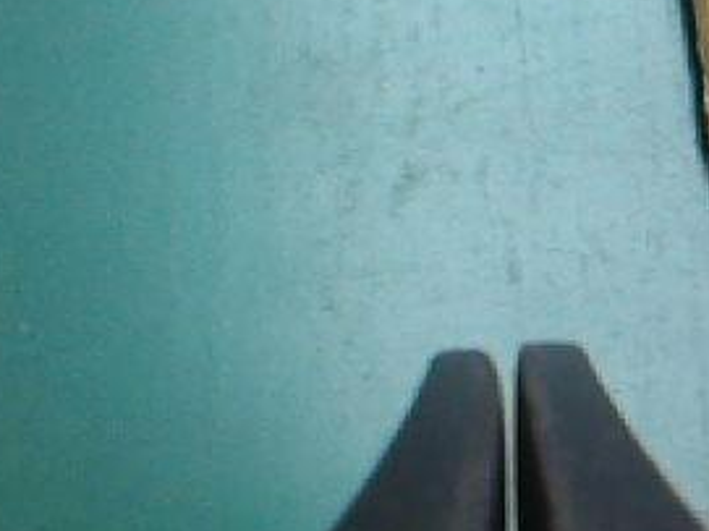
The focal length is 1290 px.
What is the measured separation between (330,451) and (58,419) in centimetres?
6.0

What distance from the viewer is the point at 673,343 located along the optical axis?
315 millimetres

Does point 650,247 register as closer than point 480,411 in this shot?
No

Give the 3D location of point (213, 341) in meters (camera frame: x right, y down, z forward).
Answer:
(-0.032, 0.017, 0.307)

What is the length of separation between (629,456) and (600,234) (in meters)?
0.228

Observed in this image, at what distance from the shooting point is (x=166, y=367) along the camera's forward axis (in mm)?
305

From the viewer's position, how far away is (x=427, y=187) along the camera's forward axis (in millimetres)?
316

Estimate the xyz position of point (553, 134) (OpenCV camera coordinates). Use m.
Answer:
(0.050, -0.033, 0.321)

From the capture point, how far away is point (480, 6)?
324 millimetres

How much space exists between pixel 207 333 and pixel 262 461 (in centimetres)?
3.1

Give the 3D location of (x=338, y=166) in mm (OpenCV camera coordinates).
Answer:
(-4, -24, 315)

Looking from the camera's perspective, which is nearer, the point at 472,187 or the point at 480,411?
the point at 480,411

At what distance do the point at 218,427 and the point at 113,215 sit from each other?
54mm

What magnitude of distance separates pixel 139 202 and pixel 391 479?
0.223m

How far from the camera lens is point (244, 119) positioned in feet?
1.033

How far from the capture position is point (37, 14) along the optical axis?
314 mm

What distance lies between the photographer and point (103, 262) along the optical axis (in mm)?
307

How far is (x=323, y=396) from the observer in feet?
1.008

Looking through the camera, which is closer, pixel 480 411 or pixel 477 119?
pixel 480 411

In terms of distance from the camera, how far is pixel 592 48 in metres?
0.325

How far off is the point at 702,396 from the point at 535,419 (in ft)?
0.738
